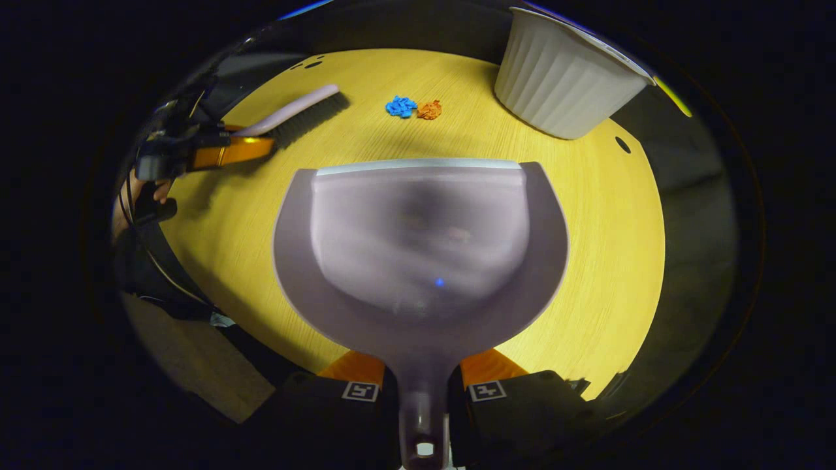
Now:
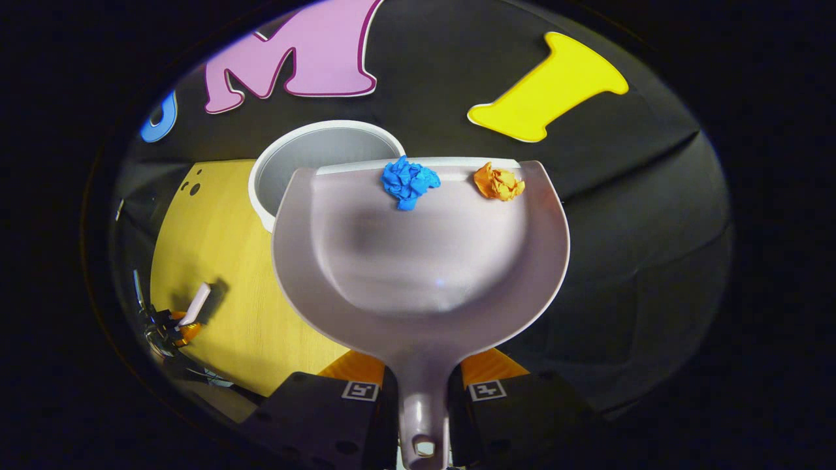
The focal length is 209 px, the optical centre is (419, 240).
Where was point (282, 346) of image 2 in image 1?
hidden
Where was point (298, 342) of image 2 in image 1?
hidden
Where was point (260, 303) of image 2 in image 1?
hidden
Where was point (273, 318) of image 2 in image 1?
hidden
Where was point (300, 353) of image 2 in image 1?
hidden
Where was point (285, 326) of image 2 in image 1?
hidden
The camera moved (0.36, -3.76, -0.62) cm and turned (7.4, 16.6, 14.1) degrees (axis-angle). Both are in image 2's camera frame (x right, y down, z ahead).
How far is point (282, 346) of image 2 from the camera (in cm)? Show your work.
In image 1: hidden, so can't triangulate
Depth by eye ≈ 30.6 cm
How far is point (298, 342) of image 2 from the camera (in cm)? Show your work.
In image 1: hidden, so can't triangulate
Depth by eye ≈ 32.3 cm
